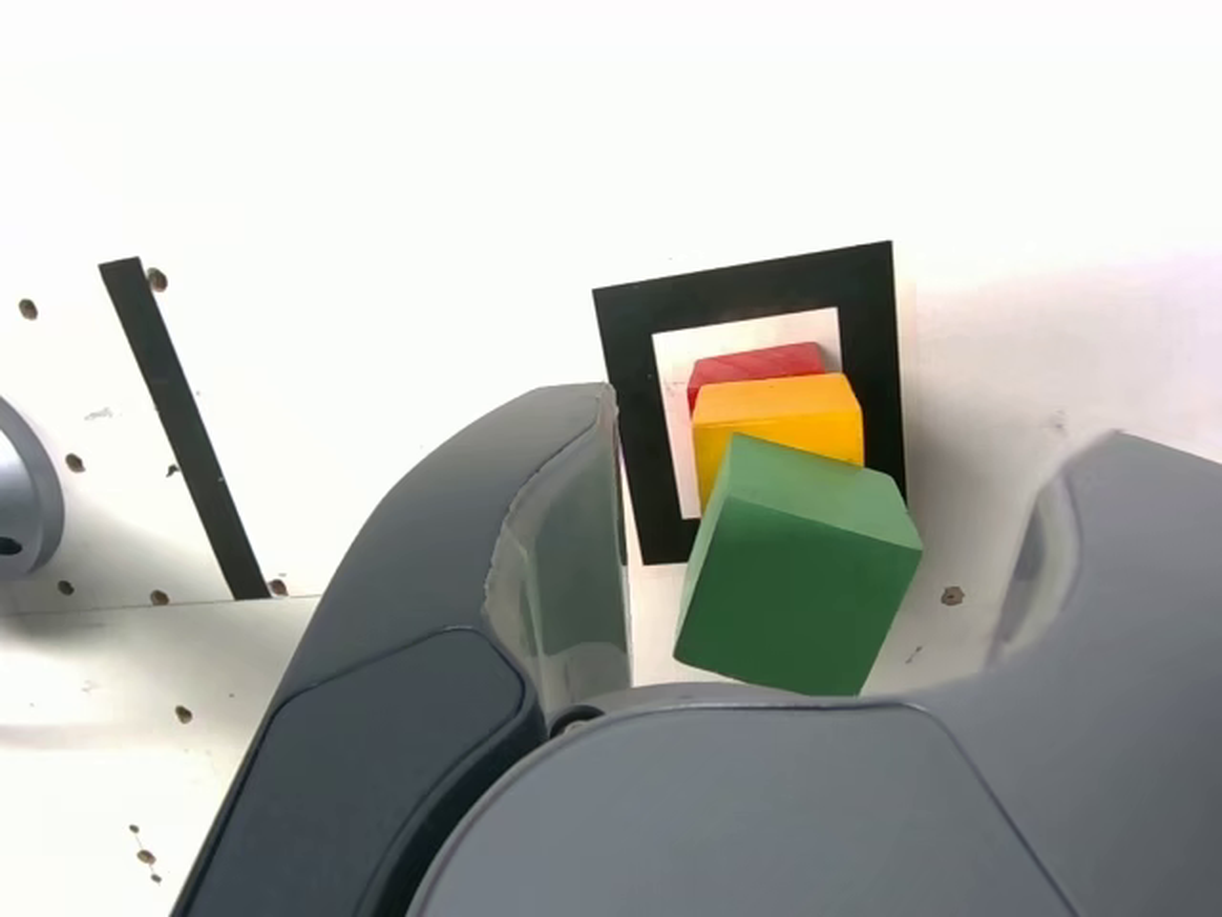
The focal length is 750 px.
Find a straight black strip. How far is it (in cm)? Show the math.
Pixel: (184, 430)
Edge pixels: (117, 260), (252, 597)
Size in pixels = √((252 − 117)² + (597 − 260)²) = 363 px
Physical size ≈ 14.9 cm
Distance = focal length × physical size / size in pixels = 750 × 14.9 / 363 = 30.8 cm
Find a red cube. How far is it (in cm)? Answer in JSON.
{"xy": [757, 365], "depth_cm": 23.7}
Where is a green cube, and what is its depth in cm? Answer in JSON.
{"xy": [797, 568], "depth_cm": 14.9}
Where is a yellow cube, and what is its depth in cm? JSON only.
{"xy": [772, 430], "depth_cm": 17.9}
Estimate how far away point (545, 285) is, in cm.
25.7
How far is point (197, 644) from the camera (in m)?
0.348
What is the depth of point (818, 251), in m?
0.237
